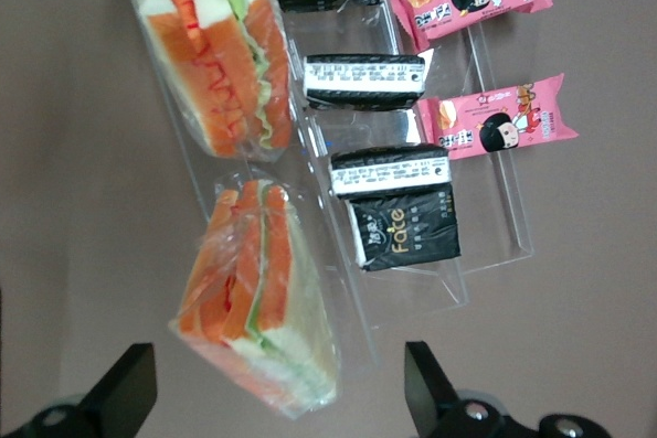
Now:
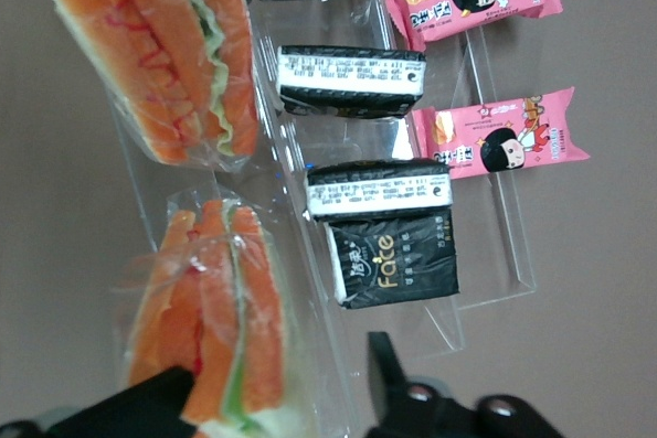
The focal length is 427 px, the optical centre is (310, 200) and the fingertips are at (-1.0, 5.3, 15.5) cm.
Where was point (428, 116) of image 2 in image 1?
[433, 105]
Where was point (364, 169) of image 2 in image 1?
[378, 155]
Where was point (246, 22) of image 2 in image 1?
[285, 53]
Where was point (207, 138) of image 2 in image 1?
[252, 136]
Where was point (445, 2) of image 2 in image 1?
[445, 4]
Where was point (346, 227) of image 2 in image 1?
[364, 203]
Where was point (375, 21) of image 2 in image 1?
[384, 23]
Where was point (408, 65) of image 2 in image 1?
[411, 68]
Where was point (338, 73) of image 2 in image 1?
[354, 77]
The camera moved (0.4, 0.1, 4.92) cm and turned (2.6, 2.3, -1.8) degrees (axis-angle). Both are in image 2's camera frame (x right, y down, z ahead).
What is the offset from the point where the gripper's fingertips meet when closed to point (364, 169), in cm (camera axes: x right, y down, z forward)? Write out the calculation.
In image 1: (378, 155)
Lens distortion: small
Corrected for the turn = (378, 155) rotated by (-2.6, -2.3, 1.8) degrees = (361, 177)
Shift in y = 177 - 169 = 8 px, too small to triangulate
Depth by eye ~ 21.7 cm
Right of the camera = (x - centre x) * depth / focal length = (364 - 310) * 21.7 / 427 = 2.7 cm
Down from the camera = (y - centre y) * depth / focal length = (169 - 200) * 21.7 / 427 = -1.6 cm
Offset = (right, down, depth) - fingertips = (2.7, -1.6, 21.7) - (-1.0, 5.3, 15.5) = (3.7, -6.9, 6.2) cm
If I closed now, would that point be between the fingertips? no
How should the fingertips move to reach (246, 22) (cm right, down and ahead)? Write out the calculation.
In image 1: (285, 53)
Lens distortion: small
Corrected for the turn = (285, 53) rotated by (-2.6, -2.3, 1.8) degrees = (273, 73)
Shift in y = 73 - 22 = 51 px
Pixels from centre = 73 - 200 = -127 px
Depth = (focal length * move down - pixels from centre * move ahead) / shift = (427 * 0.1 - (-127) * 4.92) / 51 = (42.7 - (-624.84)) / 51 = 667.54 / 51 = 13.1 cm
Right of the camera = (x - centre x) * depth / focal length = (246 - 310) * 13.1 / 427 = -2.0 cm
Down from the camera = (y - centre y) * depth / focal length = (22 - 200) * 13.1 / 427 = -5.5 cm
Offset = (right, down, depth) - fingertips = (-2.0, -5.5, 13.1) - (-1.0, 5.3, 15.5) = (-1.0, -10.8, -2.4) cm
If I closed now, would that point be between the fingertips? no
